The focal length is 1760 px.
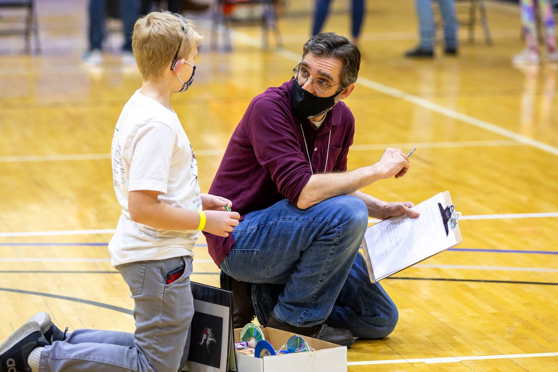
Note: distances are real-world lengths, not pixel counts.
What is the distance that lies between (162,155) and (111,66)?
11.1 meters

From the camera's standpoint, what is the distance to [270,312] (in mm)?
5180

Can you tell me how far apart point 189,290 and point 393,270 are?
747mm

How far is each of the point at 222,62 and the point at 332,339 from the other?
10.8 metres

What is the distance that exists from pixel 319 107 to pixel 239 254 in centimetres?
48

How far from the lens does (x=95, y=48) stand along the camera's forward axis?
1536 centimetres

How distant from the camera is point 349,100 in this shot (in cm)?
1272

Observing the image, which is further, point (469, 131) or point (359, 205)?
point (469, 131)

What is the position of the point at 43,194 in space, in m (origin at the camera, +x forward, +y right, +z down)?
(8.41, -1.13, 0.04)

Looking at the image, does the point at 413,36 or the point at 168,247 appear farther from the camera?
the point at 413,36

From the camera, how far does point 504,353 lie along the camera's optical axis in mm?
5117

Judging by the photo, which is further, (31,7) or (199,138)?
(31,7)

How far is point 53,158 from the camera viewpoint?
9721mm

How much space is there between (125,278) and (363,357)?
88cm

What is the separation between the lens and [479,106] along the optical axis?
40.5ft

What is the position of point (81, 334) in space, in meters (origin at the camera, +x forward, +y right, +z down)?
(4.80, -0.54, 0.41)

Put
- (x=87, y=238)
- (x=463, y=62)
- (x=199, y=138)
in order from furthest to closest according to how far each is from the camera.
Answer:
(x=463, y=62), (x=199, y=138), (x=87, y=238)

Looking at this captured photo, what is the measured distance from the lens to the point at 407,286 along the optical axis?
20.6ft

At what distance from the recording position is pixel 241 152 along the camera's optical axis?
200 inches

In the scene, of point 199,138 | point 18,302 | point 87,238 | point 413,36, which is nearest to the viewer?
point 18,302

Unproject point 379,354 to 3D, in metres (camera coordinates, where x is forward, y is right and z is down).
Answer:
(5.15, 0.30, 0.49)

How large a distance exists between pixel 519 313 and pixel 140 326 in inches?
64.6

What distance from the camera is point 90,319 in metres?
5.56
